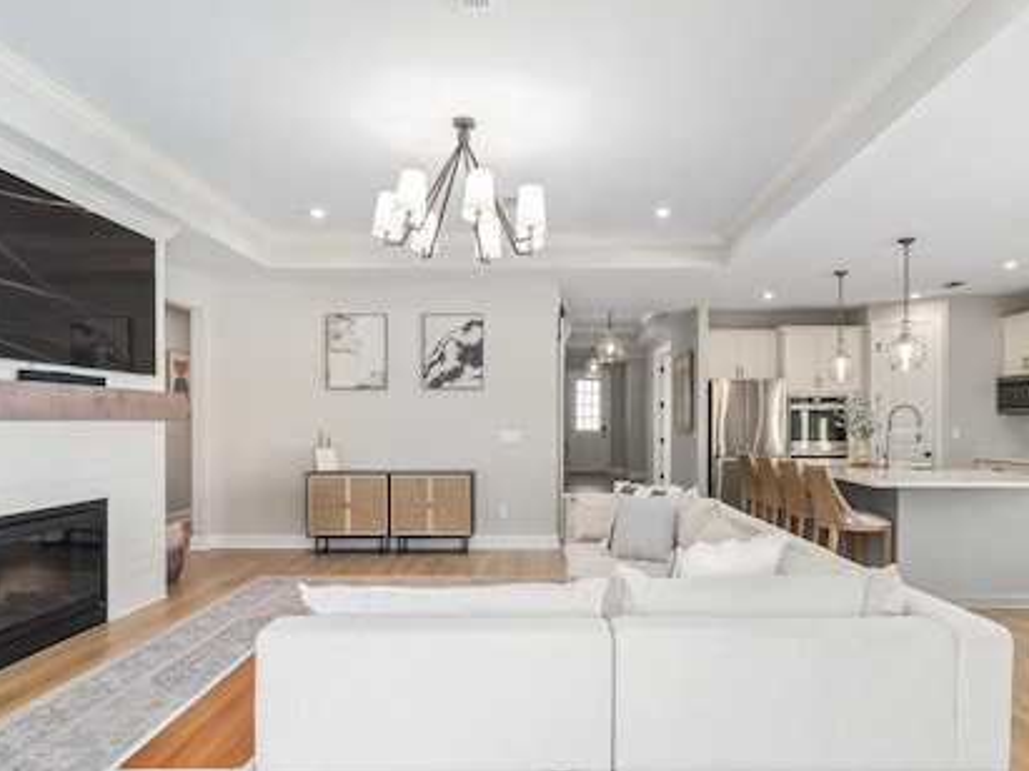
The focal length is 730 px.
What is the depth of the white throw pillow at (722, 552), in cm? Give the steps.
Edge pixels: (673, 560), (783, 552)
Physical size ≈ 38.2 cm
Size in the image = √((783 - 673)² + (560 - 552)²) = 110 px
Distance = focal length × physical size / size in the image = 730 × 38.2 / 110 = 253.5 cm
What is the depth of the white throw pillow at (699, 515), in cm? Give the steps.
Edge pixels: (697, 492), (682, 546)
Physical size ≈ 32.4 cm
Size in the image = √((697 - 682)² + (546 - 492)²) = 56 px
Distance = focal length × physical size / size in the image = 730 × 32.4 / 56 = 422.4 cm
